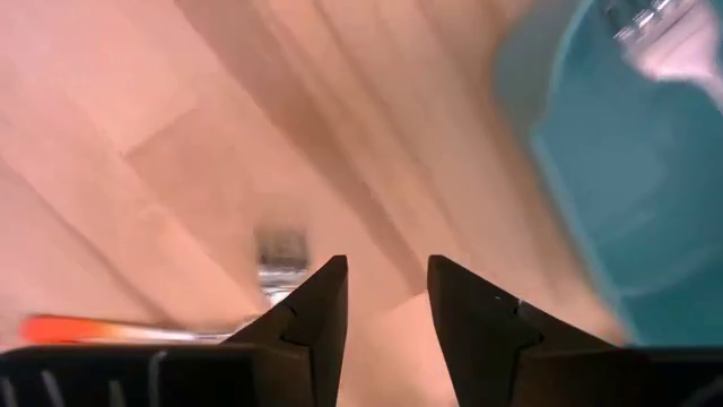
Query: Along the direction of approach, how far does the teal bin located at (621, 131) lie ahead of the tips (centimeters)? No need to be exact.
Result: 9 centimeters
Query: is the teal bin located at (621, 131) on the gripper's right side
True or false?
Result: True
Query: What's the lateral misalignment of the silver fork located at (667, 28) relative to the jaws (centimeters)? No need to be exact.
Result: Right by 13 centimeters
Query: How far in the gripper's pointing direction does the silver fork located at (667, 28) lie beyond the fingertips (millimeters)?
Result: 89 millimeters
